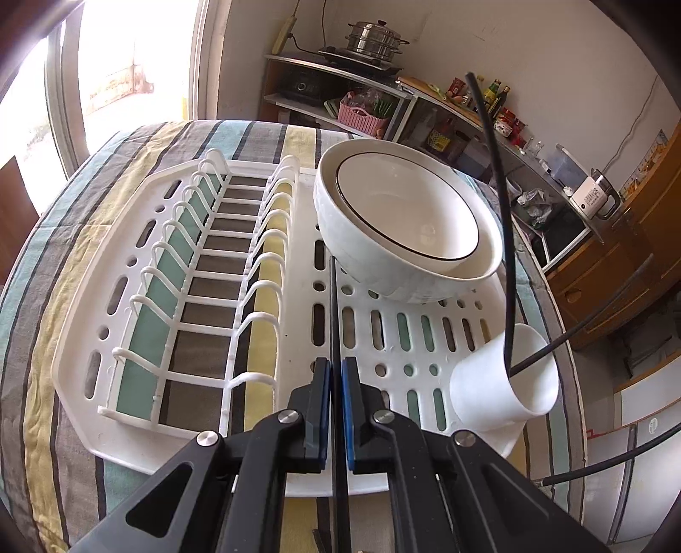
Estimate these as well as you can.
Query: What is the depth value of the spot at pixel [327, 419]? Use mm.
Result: 81mm
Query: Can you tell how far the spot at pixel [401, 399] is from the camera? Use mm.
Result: 171mm
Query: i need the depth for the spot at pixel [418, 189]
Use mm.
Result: 205mm
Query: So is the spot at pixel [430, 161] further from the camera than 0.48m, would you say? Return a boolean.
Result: false
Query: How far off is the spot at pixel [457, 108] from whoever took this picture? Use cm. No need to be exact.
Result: 76cm
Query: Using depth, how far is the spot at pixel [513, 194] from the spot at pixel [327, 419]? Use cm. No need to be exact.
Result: 156cm
